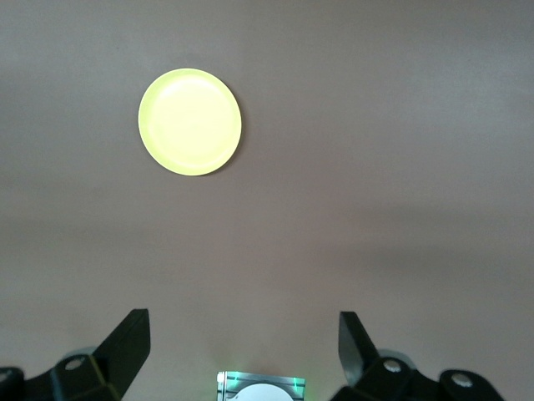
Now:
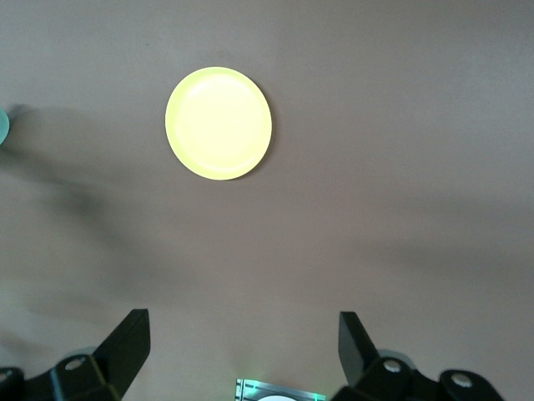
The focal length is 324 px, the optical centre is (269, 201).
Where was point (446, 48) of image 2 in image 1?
[392, 50]
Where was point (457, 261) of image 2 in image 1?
[414, 240]
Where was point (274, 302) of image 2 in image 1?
[251, 292]
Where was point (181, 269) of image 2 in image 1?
[158, 266]
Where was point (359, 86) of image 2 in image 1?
[318, 84]
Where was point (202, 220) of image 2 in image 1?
[177, 216]
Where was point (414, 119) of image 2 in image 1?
[368, 112]
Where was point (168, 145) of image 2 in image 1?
[141, 144]
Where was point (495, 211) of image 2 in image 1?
[442, 193]
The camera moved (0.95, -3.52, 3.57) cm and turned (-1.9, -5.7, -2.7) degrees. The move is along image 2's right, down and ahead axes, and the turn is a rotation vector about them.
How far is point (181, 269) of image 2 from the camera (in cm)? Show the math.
In image 1: (158, 266)
Lens distortion: small
Corrected for the turn = (158, 266) rotated by (1.9, 5.7, 2.7) degrees = (191, 249)
Disparity in y = 249 − 269 = -20 px
Pixels from centre = 249 − 201 = 48 px
Depth = (focal length × move down − pixels from centre × move ahead) ÷ disparity = (324 × (-3.52) − 48 × 3.57) ÷ (-20) = (-1140.48 − 171.36) ÷ (-20) = -1311.84 ÷ (-20) = 65.6 cm
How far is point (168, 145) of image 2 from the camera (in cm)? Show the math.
In image 1: (141, 144)
Lens distortion: small
Corrected for the turn = (141, 144) rotated by (1.9, 5.7, 2.7) degrees = (179, 130)
Disparity in y = 130 − 145 = -15 px
Pixels from centre = 130 − 201 = -71 px
Depth = (focal length × move down − pixels from centre × move ahead) ÷ disparity = (324 × (-3.52) − (-71) × 3.57) ÷ (-15) = (-1140.48 − (-253.47)) ÷ (-15) = -887.01 ÷ (-15) = 59.1 cm
